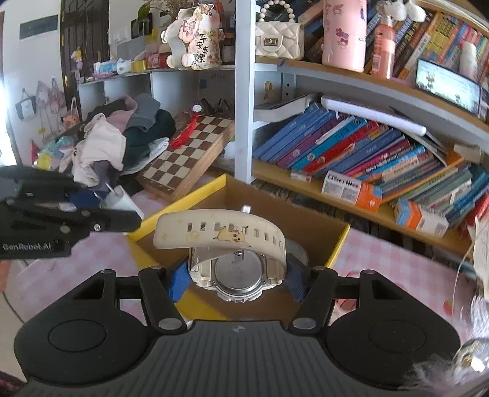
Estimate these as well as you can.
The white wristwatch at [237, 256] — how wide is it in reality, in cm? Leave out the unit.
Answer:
6
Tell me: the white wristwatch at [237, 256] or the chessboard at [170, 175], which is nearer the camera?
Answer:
white wristwatch
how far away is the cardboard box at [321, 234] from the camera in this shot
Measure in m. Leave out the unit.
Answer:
0.33
